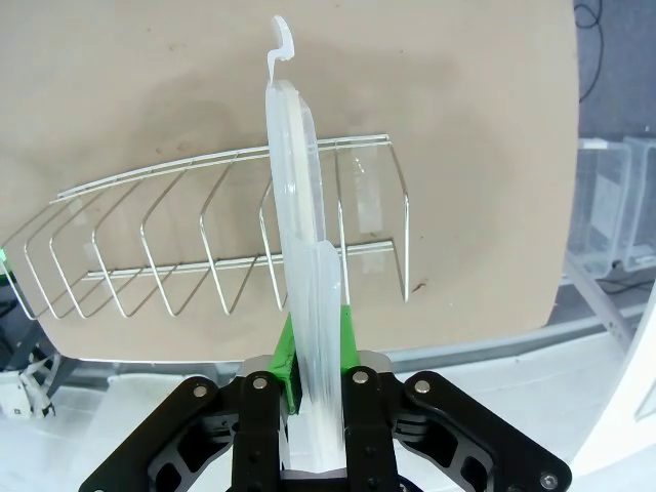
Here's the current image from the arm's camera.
the depth at the point at (x=595, y=468)? (in millimeters) Just the number.
546

ok so the point at (x=123, y=251) and the point at (x=124, y=398), which one is further away from the camera in this shot
point at (x=124, y=398)

From this vantage point, how far off is the point at (x=566, y=427)? (in millimeters) Just the number.
1094

Depth estimate for the point at (x=197, y=172), please. (in millimeters) Just the number.
275

